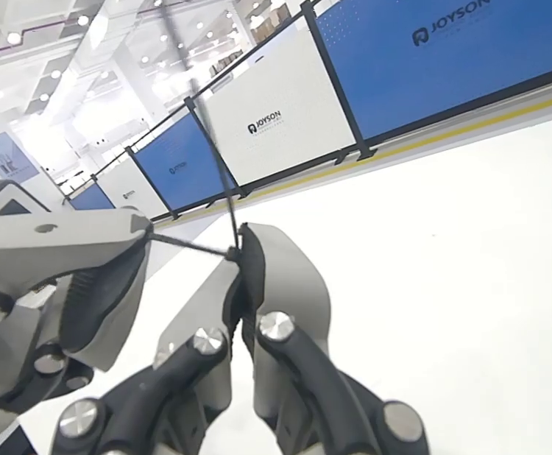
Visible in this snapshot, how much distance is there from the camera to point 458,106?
2298mm

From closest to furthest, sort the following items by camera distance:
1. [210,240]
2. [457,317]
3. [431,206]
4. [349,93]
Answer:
[457,317], [431,206], [210,240], [349,93]

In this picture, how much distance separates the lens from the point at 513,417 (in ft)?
0.584

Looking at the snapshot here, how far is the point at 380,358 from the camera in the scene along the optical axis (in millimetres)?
251

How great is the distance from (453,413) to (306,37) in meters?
2.653

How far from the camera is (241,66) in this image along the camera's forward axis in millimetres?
2785

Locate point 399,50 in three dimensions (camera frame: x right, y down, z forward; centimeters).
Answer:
(76.9, -109.5, 224.8)

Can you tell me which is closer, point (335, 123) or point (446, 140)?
point (446, 140)

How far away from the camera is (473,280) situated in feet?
0.914

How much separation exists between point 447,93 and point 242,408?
2.501 metres

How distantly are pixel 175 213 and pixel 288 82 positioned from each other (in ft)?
7.581

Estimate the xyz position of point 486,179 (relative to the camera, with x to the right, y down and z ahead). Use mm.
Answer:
(235, -51, 397)

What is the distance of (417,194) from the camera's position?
444mm

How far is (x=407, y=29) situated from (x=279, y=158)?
1.374 meters

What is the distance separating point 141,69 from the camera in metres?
7.662

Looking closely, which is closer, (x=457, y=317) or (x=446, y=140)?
(x=457, y=317)

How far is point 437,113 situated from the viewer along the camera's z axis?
2.377 m
